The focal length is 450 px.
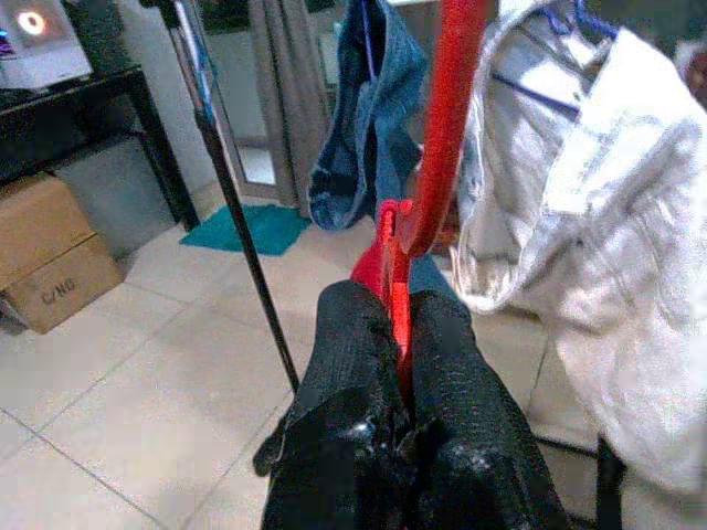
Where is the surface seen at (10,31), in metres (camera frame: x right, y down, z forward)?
(-1.024, -0.677, 1.315)

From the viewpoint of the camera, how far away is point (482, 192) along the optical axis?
1.854 feet

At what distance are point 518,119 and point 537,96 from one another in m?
0.05

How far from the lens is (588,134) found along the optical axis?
401mm

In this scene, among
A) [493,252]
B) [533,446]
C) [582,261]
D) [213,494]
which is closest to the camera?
[533,446]

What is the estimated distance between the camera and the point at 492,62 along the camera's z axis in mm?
527

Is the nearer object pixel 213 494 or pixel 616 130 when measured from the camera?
pixel 616 130

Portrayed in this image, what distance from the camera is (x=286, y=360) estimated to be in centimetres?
98.6

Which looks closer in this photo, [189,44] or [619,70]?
[619,70]

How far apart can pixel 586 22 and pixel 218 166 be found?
56.2 cm

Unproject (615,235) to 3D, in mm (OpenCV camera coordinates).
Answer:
(267, -25, 458)

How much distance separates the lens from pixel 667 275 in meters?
0.43

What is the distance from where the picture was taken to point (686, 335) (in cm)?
42.9

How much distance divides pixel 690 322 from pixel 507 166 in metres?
0.28

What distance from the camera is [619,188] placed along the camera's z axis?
41.3 centimetres

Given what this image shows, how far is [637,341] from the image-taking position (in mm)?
490

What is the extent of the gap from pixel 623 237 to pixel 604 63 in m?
0.17

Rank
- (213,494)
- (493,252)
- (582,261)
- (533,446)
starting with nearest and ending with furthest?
1. (533,446)
2. (582,261)
3. (493,252)
4. (213,494)

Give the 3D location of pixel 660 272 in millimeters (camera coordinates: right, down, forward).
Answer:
(300, 12, 439)

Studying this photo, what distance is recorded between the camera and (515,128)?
582mm

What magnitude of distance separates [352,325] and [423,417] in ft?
0.06

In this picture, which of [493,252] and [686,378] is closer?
[686,378]

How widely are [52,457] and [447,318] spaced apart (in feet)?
4.48
